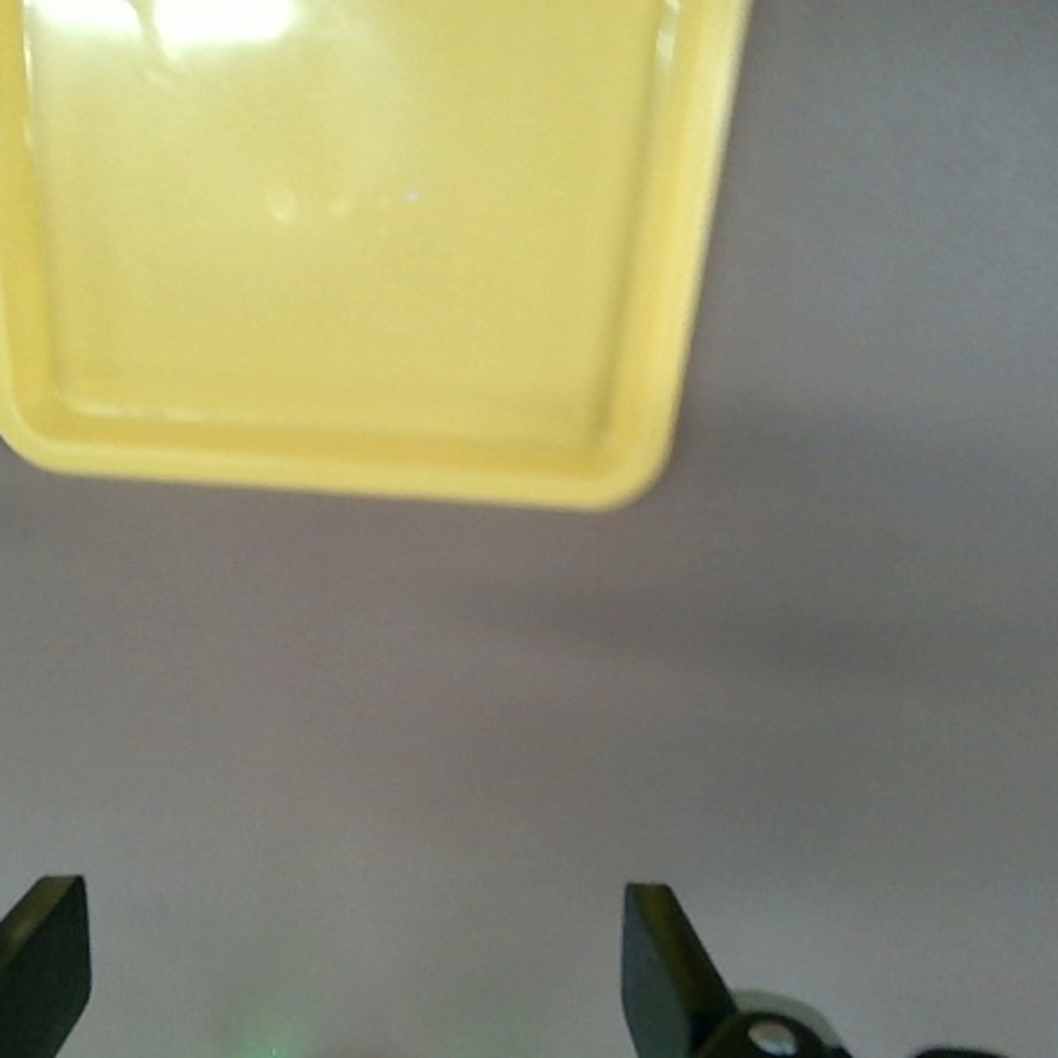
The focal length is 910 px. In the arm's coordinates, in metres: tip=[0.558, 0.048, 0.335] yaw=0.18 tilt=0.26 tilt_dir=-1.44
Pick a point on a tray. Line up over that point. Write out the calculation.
Tray: pixel (302, 245)
Going straight down, the gripper lands at: (403, 456)
Gap right in the picture ≈ -0.048 m
Gap up in the picture ≈ 0.101 m
Picture right, in the arm's axes = (cos(yaw), sin(yaw)) = (cos(0.18), sin(0.18)) = (0.984, 0.179)
Picture up, in the arm's axes = (-sin(yaw), cos(yaw)) = (-0.179, 0.984)
Move = gap right · picture right + gap up · picture up = -0.048 · (0.984, 0.179) + 0.101 · (-0.179, 0.984) = (-0.065, 0.091) m
Target = tip + move = (0.558, 0.048) + (-0.065, 0.091) = (0.493, 0.139) m
Distance to move = √((-0.065)² + 0.091²) = 0.112 m
Lined up already (within 0.02 m)? 0.112 ≥ 0.02, so no
